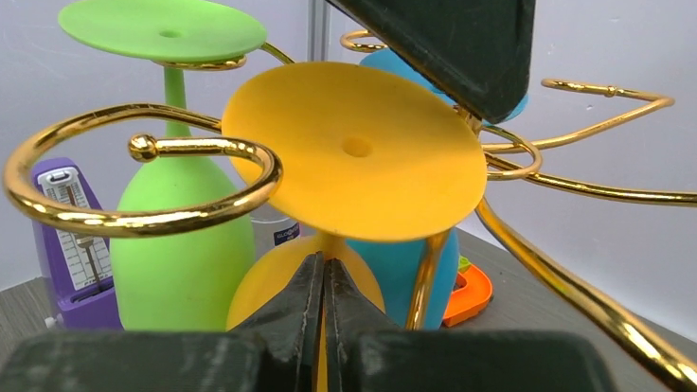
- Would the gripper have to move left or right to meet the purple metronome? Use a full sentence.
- Relative to my fingers, the purple metronome is on my left.
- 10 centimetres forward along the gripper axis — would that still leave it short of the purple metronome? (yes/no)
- yes
